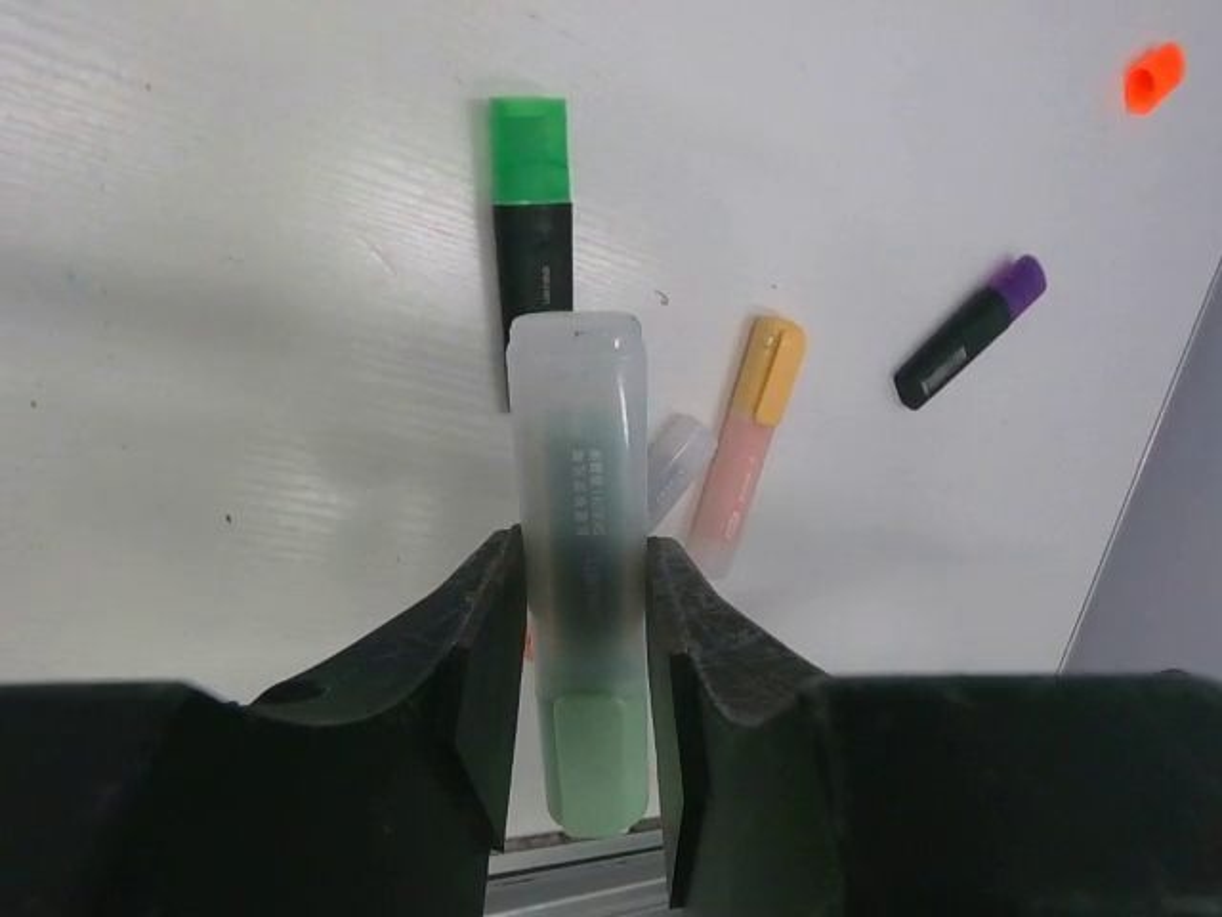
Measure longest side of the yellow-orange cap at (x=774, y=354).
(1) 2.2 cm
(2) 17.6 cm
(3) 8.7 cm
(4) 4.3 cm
4
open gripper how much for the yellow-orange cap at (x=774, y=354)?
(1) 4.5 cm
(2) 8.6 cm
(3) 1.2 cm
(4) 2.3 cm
4
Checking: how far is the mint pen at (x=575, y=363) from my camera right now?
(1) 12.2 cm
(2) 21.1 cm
1
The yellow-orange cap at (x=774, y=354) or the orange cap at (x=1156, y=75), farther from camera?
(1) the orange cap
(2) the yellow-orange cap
1
